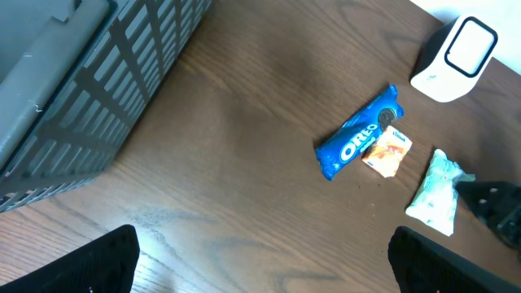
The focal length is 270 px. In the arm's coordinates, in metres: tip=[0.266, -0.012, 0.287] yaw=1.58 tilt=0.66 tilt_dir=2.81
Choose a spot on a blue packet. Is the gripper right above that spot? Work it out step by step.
Blue packet: at (362, 129)
Spot straight below the gripper: (209, 201)
Gap right in the picture ≈ 0.229 m
Gap up in the picture ≈ 0.114 m
Picture right, in the arm's axes = (cos(yaw), sin(yaw)) = (cos(1.58), sin(1.58)) = (-0.009, 1.000)
Picture up, in the arm's axes = (-sin(yaw), cos(yaw)) = (-1.000, -0.009)
Move = gap right · picture right + gap up · picture up = 0.229 · (-0.009, 1.000) + 0.114 · (-1.000, -0.009) = (-0.116, 0.228) m
New position = tip + move = (0.266, -0.012) + (-0.116, 0.228) = (0.150, 0.216) m
Length of the move = √((-0.116)² + 0.228²) = 0.256 m
Lined up (within 0.02 m)? 0.256 ≥ 0.02, so no
